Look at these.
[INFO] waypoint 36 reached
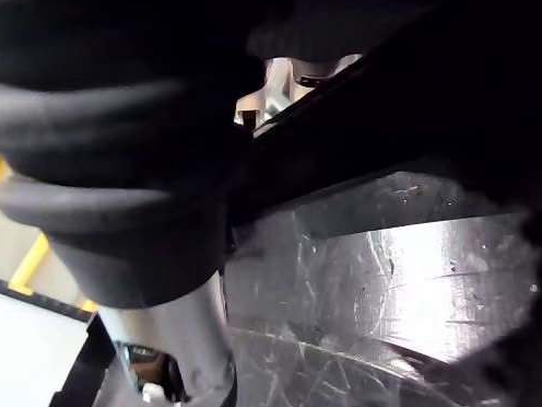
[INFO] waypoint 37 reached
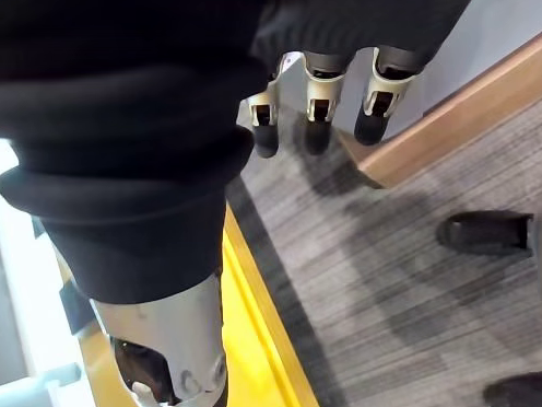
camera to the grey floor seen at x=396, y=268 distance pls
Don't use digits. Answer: sixty centimetres
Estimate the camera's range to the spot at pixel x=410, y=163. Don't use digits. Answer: fifty-three centimetres
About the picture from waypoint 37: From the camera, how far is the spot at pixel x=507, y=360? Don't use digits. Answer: fifty-one centimetres
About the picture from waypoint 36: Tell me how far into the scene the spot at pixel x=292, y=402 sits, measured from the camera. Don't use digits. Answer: ten centimetres
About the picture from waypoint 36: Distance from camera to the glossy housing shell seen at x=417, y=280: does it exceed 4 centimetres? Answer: yep
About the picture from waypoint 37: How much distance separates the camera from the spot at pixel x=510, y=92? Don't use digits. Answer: forty-four centimetres
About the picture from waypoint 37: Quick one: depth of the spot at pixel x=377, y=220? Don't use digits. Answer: sixty-two centimetres
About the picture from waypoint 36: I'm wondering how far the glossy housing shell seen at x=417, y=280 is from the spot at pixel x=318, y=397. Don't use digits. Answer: five centimetres
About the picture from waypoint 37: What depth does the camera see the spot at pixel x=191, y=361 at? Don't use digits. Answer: seven centimetres
